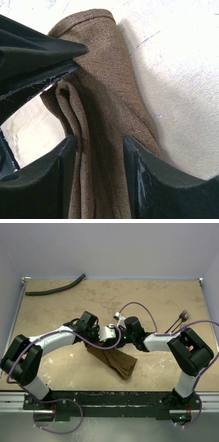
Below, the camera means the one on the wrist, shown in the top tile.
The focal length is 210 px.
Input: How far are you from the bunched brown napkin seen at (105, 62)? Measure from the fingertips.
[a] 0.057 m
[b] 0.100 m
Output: [a]
